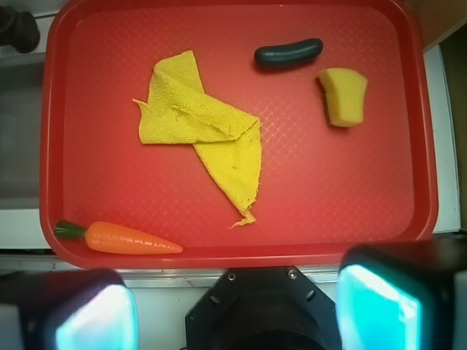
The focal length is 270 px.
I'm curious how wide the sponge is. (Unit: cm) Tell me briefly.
Best guess: 3.7 cm.
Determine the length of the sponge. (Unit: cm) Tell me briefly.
Estimated 5.8 cm.
